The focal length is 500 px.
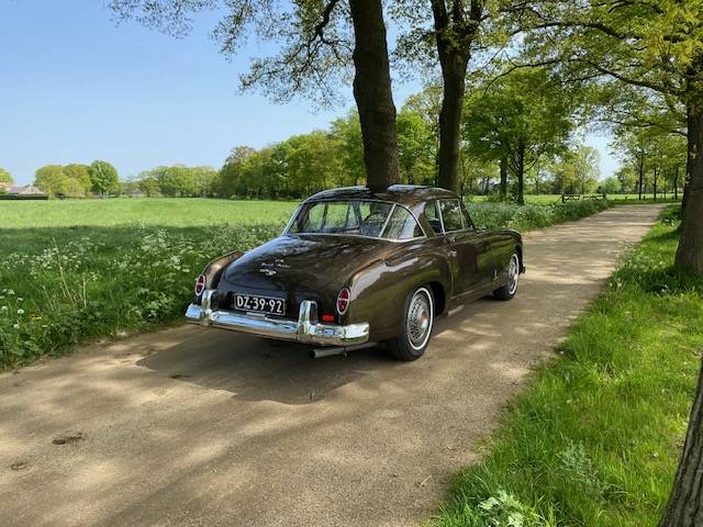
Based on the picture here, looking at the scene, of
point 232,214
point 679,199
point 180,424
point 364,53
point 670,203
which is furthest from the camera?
point 679,199

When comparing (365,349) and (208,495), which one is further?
(365,349)

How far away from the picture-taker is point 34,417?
3752 millimetres

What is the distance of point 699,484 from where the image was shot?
182cm

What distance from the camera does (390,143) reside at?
32.0 ft

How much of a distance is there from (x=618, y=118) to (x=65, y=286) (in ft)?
80.2

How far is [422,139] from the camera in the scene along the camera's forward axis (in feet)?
154

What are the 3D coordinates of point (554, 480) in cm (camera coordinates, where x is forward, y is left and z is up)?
(268, -108, -116)

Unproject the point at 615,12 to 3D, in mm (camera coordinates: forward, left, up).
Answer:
(12867, -6772, 6434)

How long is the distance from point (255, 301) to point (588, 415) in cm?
278

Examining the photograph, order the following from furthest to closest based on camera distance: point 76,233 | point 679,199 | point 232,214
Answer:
point 679,199, point 232,214, point 76,233

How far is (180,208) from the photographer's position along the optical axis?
45719mm

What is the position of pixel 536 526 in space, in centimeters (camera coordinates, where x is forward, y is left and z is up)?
(234, -86, -123)

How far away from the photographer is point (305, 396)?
160 inches

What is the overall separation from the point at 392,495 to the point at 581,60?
16.8 meters

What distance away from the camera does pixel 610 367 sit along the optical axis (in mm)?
4469

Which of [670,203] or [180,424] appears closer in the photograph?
[180,424]

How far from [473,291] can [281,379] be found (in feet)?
8.84

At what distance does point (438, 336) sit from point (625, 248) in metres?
8.75

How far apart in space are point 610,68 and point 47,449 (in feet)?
61.6

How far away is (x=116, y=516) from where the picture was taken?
258 cm

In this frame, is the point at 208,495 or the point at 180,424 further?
the point at 180,424

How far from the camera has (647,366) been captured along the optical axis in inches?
174
